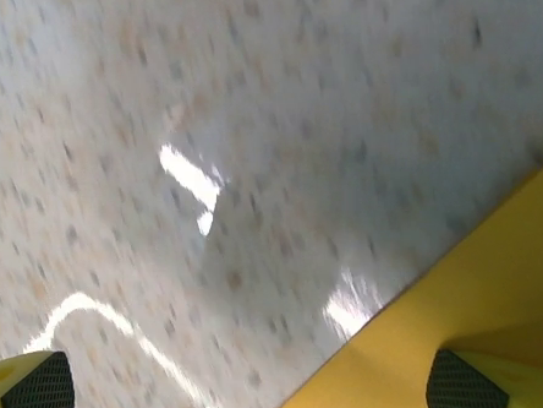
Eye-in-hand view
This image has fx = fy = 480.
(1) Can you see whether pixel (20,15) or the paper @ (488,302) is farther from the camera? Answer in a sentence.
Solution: In terms of distance to the camera, between pixel (20,15) and the paper @ (488,302) the larger belongs to pixel (20,15).
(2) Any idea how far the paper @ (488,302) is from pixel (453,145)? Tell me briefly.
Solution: Straight-line distance, the paper @ (488,302) to pixel (453,145): 29 mm.
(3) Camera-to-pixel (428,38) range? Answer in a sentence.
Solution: The range from the camera to pixel (428,38) is 80 mm.
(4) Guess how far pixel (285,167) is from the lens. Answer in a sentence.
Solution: Measured from the camera, pixel (285,167) is 95 mm away.
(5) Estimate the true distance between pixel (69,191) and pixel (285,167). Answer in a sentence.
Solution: The distance of pixel (69,191) from pixel (285,167) is about 59 mm.
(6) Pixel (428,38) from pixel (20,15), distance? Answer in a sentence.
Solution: distance from pixel (428,38) to pixel (20,15) is roughly 92 mm
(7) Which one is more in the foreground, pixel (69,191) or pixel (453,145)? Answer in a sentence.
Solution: Checking pixel (69,191) against pixel (453,145), the one with less depth is pixel (453,145).
